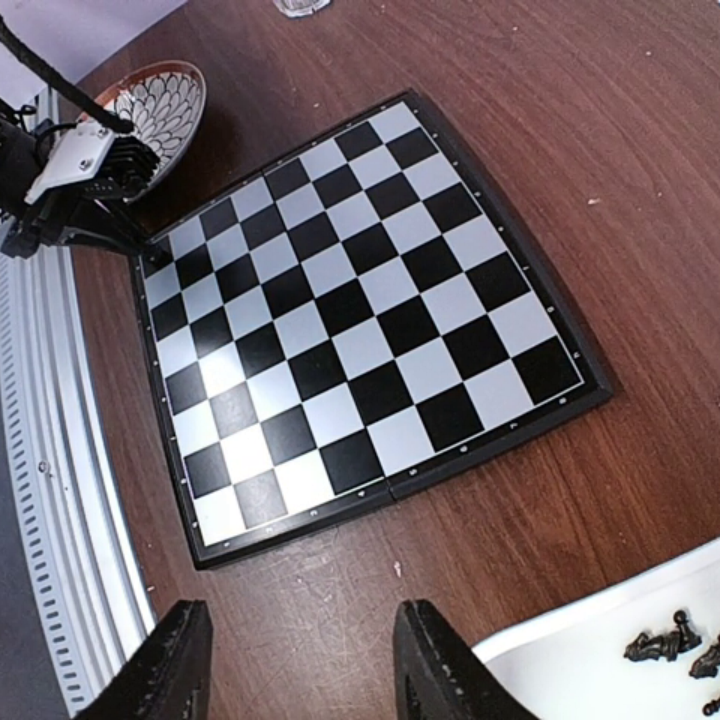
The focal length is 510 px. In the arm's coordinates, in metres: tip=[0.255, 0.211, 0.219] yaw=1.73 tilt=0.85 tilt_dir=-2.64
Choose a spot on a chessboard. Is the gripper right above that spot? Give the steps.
Chessboard: pixel (362, 330)
Where the gripper would land: (432, 567)
Gap right in the picture ≈ -0.030 m
Gap up in the picture ≈ 0.148 m
Picture right, in the arm's axes = (cos(yaw), sin(yaw)) = (cos(1.73), sin(1.73)) = (-0.159, 0.987)
Picture up, in the arm's axes = (-sin(yaw), cos(yaw)) = (-0.987, -0.159)
Move = gap right · picture right + gap up · picture up = -0.030 · (-0.159, 0.987) + 0.148 · (-0.987, -0.159) = (-0.141, -0.053) m
New position = tip + move = (0.255, 0.211) + (-0.141, -0.053) = (0.114, 0.158) m
Distance to move = √((-0.141)² + (-0.053)²) = 0.151 m
Lined up (within 0.02 m)? 0.151 ≥ 0.02, so no
